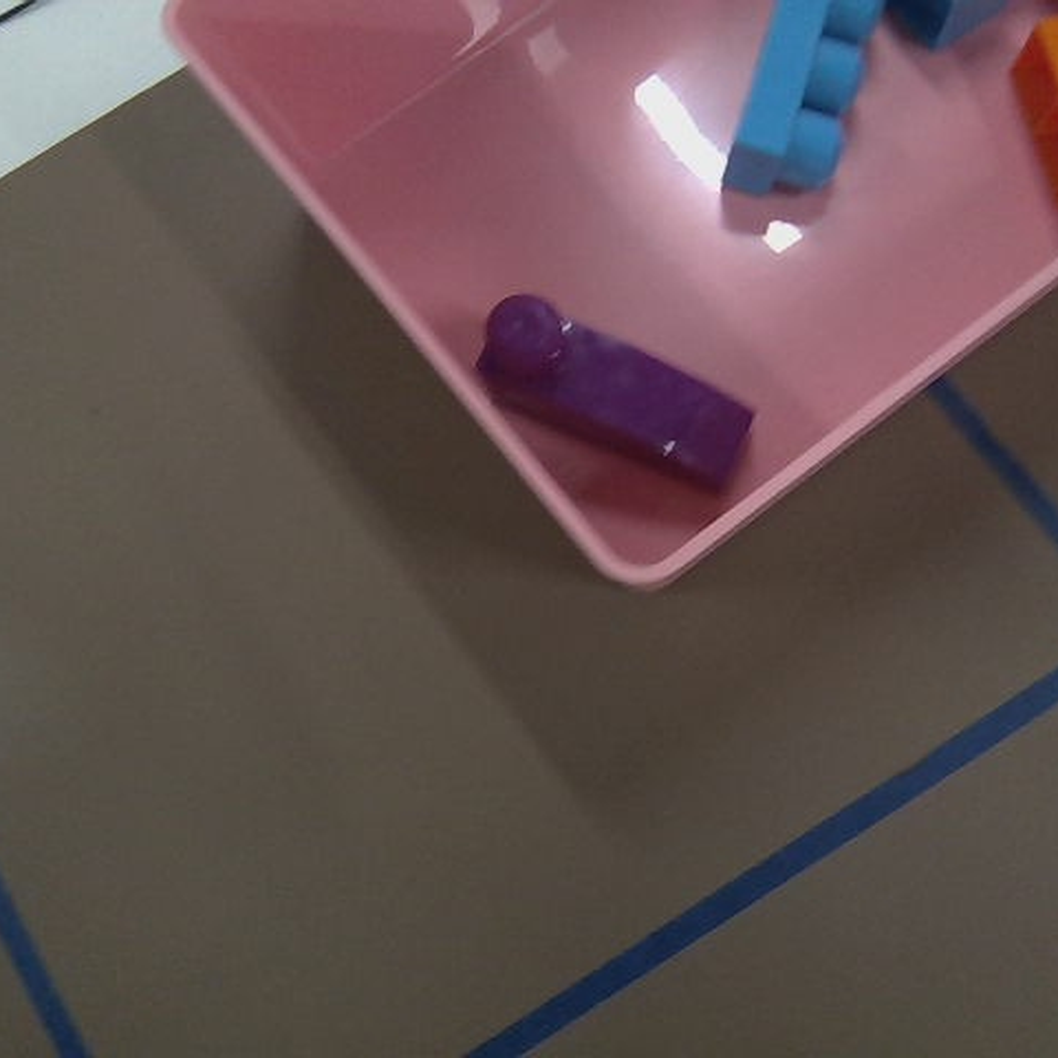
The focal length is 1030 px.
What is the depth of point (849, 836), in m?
0.35
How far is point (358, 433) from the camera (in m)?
0.40
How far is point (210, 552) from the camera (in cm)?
39.3
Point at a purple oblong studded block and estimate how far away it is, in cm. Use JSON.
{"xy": [571, 375], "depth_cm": 35.1}
